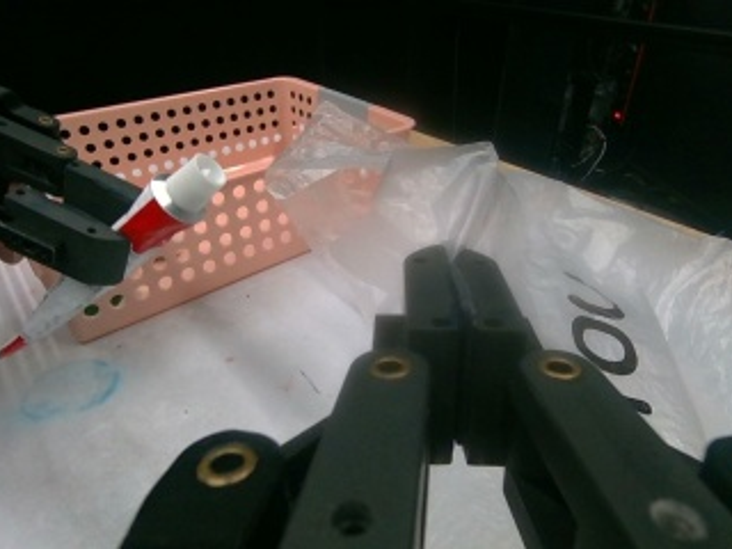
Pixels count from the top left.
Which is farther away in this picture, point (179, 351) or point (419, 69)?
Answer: point (419, 69)
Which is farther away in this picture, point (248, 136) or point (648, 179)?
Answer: point (648, 179)
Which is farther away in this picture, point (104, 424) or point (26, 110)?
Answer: point (104, 424)
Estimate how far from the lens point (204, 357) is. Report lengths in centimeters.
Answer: 30.7
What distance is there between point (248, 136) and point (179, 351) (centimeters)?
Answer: 29.7
